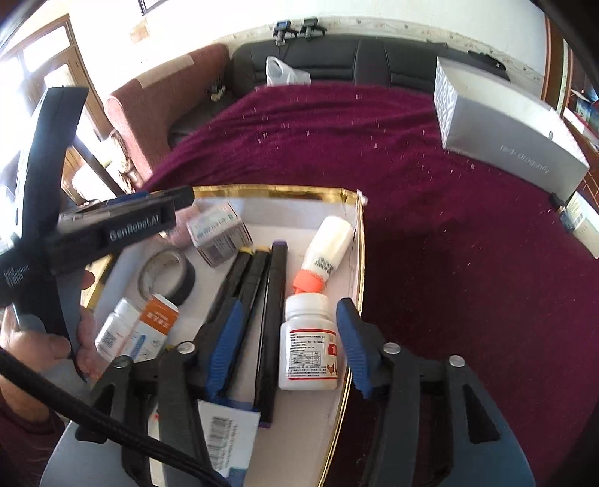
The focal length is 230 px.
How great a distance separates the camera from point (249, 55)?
1.044 metres

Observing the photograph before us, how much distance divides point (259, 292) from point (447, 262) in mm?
165

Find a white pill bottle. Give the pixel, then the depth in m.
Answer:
(308,344), 0.127 m

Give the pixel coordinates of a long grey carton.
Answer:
(505, 124)

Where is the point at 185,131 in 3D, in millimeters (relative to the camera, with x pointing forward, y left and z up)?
(1019, 536, 602)

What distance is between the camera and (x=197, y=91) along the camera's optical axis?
3.610ft

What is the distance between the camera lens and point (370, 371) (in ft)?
0.231

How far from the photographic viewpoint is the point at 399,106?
342mm

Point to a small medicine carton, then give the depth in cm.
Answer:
(219,232), 18.1 cm

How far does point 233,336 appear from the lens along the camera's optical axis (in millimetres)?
97

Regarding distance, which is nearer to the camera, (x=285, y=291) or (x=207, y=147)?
(x=285, y=291)

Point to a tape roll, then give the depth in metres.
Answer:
(168,275), 0.198 metres

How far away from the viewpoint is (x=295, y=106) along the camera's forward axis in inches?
15.01

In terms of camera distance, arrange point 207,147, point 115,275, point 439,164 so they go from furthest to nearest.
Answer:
point 207,147 > point 439,164 > point 115,275

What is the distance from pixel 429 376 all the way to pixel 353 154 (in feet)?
0.878

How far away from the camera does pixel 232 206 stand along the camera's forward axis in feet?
0.706

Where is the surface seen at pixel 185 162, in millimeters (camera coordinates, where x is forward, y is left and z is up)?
(317, 159, 131)

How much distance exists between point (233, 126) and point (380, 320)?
14.87 inches

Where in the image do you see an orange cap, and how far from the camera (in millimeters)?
(309,281), 162 millimeters

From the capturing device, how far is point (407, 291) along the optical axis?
0.163 m

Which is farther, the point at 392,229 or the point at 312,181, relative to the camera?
the point at 312,181

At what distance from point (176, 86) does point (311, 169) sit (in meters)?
1.256
